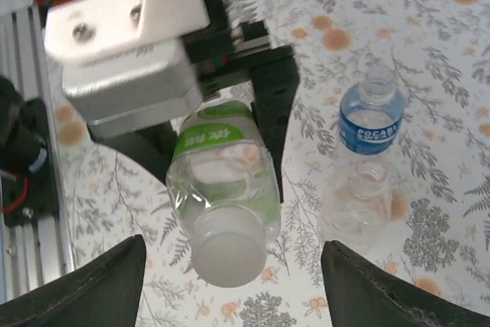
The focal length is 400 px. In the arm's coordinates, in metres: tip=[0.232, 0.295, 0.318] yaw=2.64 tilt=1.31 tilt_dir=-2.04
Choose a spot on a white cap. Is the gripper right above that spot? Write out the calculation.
White cap: pixel (228, 244)
Going straight down, the gripper lands at: (238, 262)
Error right in the picture ~ -0.003 m
Error up in the picture ~ 0.005 m
Picture right, in the arm's axes = (cos(yaw), sin(yaw)) = (cos(2.64), sin(2.64)) = (-0.877, 0.481)
Picture up, in the arm's axes = (-sin(yaw), cos(yaw)) = (-0.481, -0.877)
Move = error right * picture right + error up * picture up = -0.003 * (-0.877, 0.481) + 0.005 * (-0.481, -0.877) = (0.000, -0.006) m
Goal = tip + move = (0.232, 0.295) + (0.000, -0.006) = (0.232, 0.289) m
Distance to move = sqrt(0.000**2 + (-0.006)**2) = 0.006 m
Lined up (within 0.02 m)? 0.006 < 0.02, so yes
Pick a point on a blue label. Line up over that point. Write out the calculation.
Blue label: pixel (370, 138)
Going straight down, the gripper lands at: (238, 262)
Error right in the picture ~ 0.109 m
Error up in the picture ~ 0.171 m
Picture right, in the arm's axes = (cos(yaw), sin(yaw)) = (cos(2.64), sin(2.64)) = (-0.877, 0.481)
Picture up, in the arm's axes = (-sin(yaw), cos(yaw)) = (-0.481, -0.877)
Move = error right * picture right + error up * picture up = 0.109 * (-0.877, 0.481) + 0.171 * (-0.481, -0.877) = (-0.178, -0.098) m
Goal = tip + move = (0.232, 0.295) + (-0.178, -0.098) = (0.054, 0.197) m
Distance to move = sqrt((-0.178)**2 + (-0.098)**2) = 0.203 m
Lined up before moving (within 0.02 m)? 0.203 >= 0.02, so no
